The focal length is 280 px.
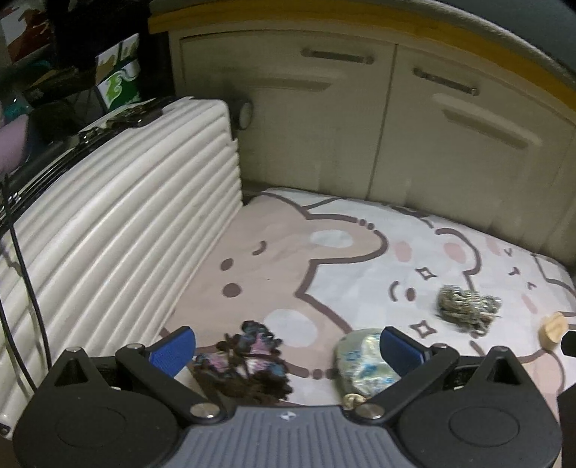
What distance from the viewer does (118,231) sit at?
0.223 meters

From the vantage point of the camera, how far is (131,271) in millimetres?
248

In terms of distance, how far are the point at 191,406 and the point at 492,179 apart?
52.9 centimetres

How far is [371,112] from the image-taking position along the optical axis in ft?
1.305

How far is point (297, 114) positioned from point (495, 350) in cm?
43.6

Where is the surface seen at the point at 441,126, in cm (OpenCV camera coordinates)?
(24.1, -17.6, 37.2)

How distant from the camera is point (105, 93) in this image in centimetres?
36.3

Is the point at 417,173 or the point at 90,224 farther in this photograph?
the point at 417,173

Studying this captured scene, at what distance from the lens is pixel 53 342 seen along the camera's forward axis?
150 millimetres

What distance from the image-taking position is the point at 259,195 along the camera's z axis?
0.520 metres

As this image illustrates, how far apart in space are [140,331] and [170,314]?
0.059 metres

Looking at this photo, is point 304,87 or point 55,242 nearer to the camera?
point 55,242

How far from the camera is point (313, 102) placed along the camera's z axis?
0.414 m

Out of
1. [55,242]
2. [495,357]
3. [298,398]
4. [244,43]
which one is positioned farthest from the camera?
[244,43]

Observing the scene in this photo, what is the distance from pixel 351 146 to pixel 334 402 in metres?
0.382

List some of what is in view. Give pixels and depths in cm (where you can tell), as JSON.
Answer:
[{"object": "oval wooden block", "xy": [552, 328]}, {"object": "cartoon-bear mat", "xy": [326, 260], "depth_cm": 39.0}, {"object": "iridescent shell-like pouch", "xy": [363, 362], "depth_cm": 24.5}, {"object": "white ribbed suitcase", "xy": [119, 234], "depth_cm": 22.5}]

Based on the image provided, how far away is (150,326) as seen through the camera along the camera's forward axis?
0.289 metres

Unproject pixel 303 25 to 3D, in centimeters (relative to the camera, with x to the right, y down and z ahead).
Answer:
(2.2, -30.4, 32.2)
